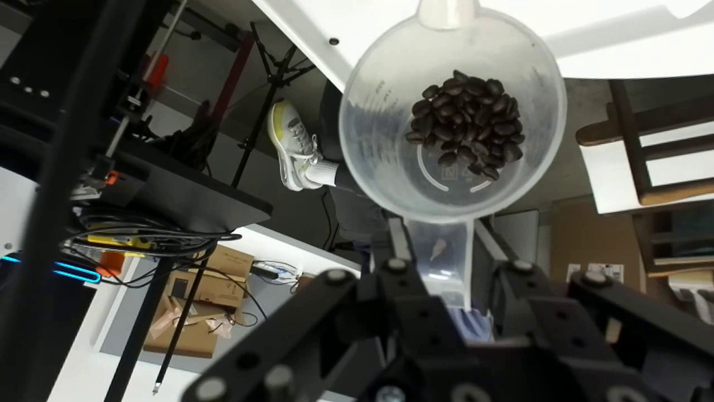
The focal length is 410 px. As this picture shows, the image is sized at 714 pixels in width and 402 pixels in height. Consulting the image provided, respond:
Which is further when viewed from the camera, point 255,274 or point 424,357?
point 255,274

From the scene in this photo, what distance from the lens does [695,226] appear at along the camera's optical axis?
1226mm

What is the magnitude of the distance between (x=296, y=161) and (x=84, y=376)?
1.431 metres

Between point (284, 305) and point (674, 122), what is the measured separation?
106.2cm

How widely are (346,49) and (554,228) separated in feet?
6.267

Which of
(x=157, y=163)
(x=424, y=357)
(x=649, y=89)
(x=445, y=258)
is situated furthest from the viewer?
(x=649, y=89)

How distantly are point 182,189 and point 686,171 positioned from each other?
101.8 centimetres

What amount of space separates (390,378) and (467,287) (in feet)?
0.259

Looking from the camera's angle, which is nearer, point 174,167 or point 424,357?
point 424,357

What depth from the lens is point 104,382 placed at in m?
1.739

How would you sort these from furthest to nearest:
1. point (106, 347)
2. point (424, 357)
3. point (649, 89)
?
point (106, 347) → point (649, 89) → point (424, 357)

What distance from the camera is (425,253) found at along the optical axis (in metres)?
0.163

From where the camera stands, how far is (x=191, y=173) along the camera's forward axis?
49.0 centimetres

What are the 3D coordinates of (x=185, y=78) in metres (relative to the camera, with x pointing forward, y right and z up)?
(1.879, -0.785, 0.562)

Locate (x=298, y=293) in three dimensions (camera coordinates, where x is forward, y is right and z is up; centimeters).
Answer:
(11.4, -1.6, -2.6)

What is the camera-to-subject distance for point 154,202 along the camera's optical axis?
0.588 meters

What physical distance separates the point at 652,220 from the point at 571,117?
0.499 meters

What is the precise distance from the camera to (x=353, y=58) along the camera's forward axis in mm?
472

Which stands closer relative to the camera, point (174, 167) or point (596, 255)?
point (174, 167)

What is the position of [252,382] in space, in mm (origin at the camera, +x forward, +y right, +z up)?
(83, -21, -37)

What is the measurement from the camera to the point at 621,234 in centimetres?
176.9

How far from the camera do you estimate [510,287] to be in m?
0.116

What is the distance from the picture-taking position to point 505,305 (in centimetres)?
11.8
